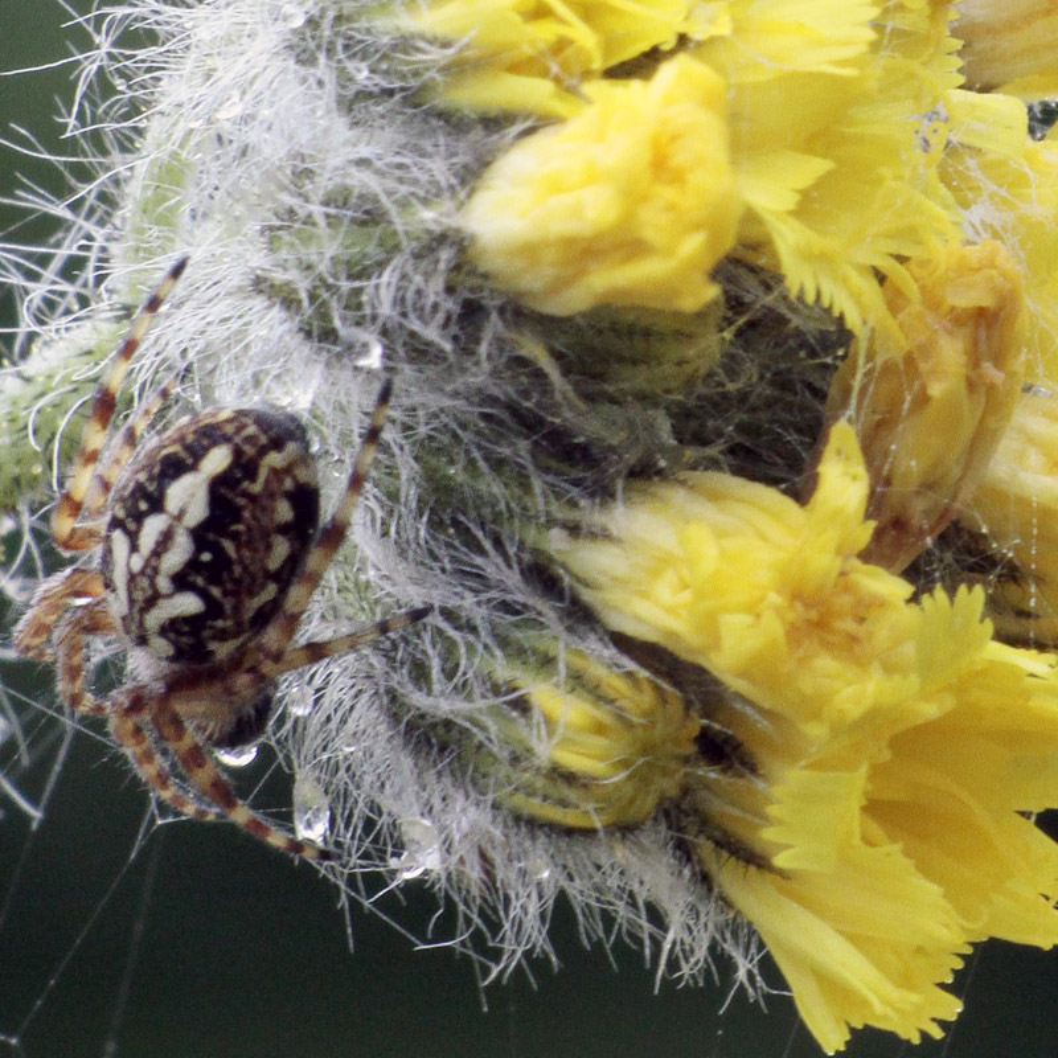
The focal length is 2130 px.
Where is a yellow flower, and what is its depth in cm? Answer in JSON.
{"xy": [934, 392], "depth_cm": 5.9}
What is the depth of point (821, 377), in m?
0.06
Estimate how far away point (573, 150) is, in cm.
5.5
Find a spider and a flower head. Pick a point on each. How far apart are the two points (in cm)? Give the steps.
Spider: at (195, 581), depth ≈ 6.9 cm
Flower head: at (615, 199), depth ≈ 5.4 cm
Offset across the image ≈ 1.6 cm
Depth offset = 6.9 − 5.4 = 1.5 cm
Total distance = √(offset across the image² + depth offset²) = √(1.6² + 1.5²) = 2.2 cm
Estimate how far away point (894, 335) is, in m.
0.06
